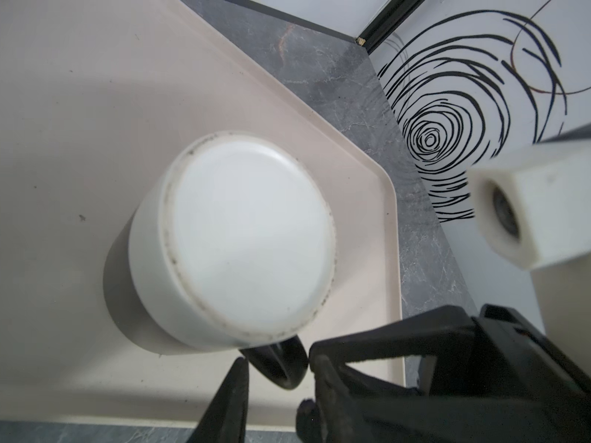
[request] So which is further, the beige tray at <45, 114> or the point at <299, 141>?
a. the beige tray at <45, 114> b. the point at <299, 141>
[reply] b
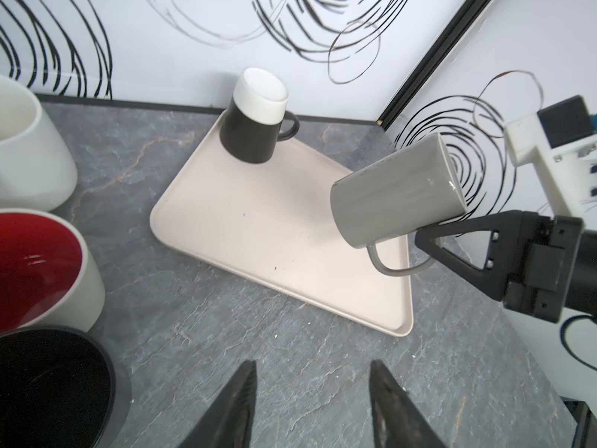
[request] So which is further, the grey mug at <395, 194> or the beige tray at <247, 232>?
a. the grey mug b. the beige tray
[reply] b
